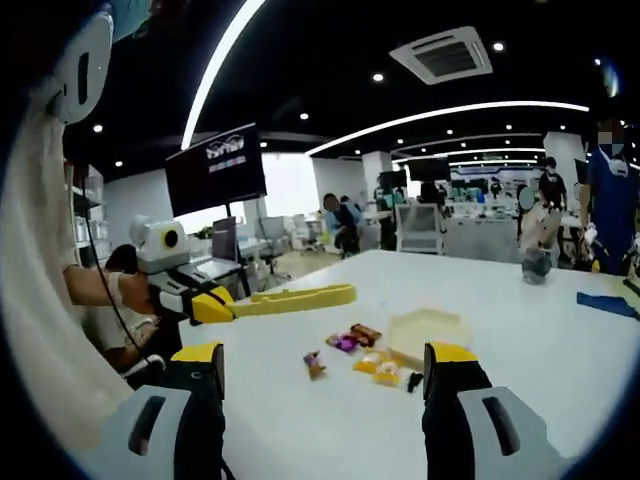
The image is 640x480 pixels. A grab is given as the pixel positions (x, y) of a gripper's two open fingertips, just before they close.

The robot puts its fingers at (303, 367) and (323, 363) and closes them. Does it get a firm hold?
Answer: Yes

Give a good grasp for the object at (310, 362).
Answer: [[303, 368], [323, 363]]

